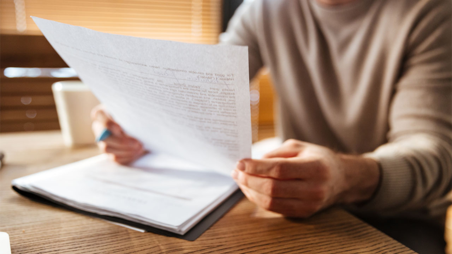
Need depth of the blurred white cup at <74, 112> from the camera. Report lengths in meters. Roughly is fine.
0.58 meters
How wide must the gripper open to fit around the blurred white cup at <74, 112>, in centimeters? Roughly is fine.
6 centimeters
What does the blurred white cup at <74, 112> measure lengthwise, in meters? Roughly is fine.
0.10 meters
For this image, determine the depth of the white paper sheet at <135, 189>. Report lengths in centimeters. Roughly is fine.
39 centimeters
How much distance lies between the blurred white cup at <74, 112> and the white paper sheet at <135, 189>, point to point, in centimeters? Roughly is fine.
25 centimeters
